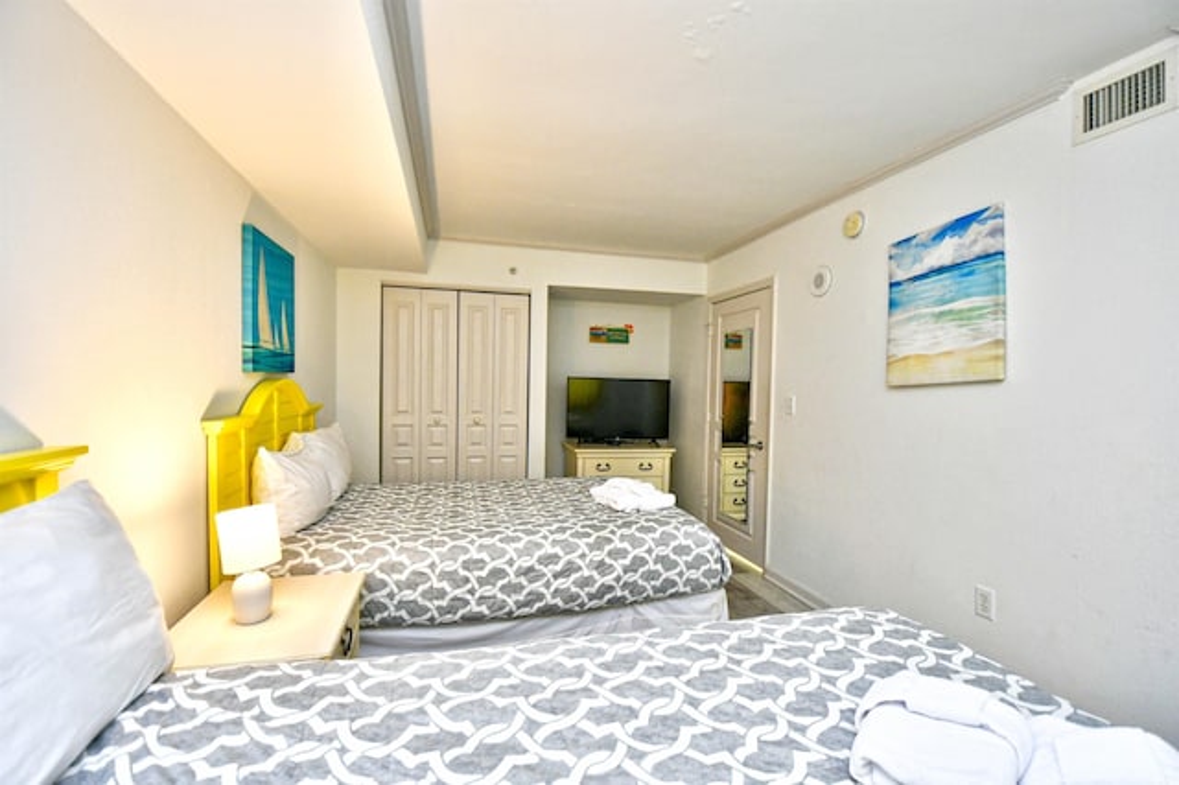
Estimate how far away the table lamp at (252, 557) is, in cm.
157.5
